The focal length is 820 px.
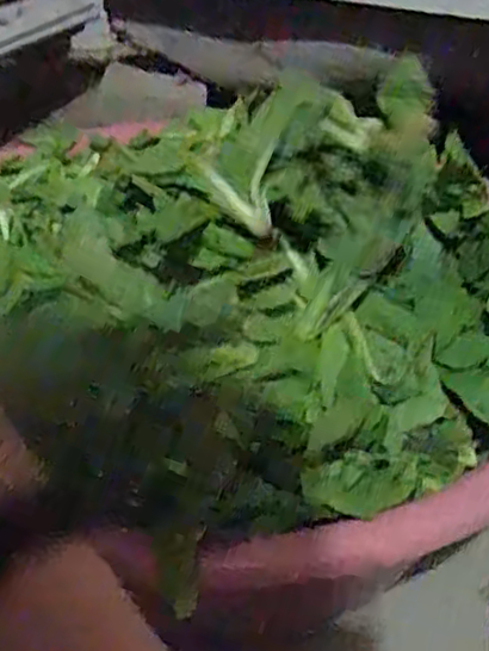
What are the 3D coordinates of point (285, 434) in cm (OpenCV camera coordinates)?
(1.9, 5.0, 37.4)

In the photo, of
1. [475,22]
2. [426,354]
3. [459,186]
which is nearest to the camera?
[426,354]

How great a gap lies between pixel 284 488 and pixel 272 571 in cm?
3.7

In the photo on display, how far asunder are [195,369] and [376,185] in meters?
0.145

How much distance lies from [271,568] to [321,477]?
0.153ft

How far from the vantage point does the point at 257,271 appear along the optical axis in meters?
0.409

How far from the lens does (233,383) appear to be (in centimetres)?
38.5

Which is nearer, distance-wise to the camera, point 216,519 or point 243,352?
point 216,519

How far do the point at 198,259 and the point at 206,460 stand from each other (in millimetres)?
93

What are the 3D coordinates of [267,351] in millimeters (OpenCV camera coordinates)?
(11, 13, 400)

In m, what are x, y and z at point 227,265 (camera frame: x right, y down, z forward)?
(-0.008, -0.028, 0.392)

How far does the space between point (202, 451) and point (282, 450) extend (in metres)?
0.037

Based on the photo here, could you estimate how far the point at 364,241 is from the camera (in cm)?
42.6

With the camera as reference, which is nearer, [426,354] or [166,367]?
[166,367]

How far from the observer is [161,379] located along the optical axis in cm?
36.4

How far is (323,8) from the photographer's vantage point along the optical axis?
0.775m

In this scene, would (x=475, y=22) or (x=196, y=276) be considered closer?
(x=196, y=276)

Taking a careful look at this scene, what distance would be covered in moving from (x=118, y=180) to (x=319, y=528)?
0.186m

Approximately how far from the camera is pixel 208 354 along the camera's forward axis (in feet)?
1.247

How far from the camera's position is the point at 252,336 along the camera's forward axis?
40.0cm

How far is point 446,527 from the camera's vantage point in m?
0.368

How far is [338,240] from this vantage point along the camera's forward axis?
0.421 metres

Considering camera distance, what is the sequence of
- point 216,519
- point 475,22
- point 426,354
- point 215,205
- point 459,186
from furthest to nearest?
point 475,22
point 459,186
point 426,354
point 215,205
point 216,519
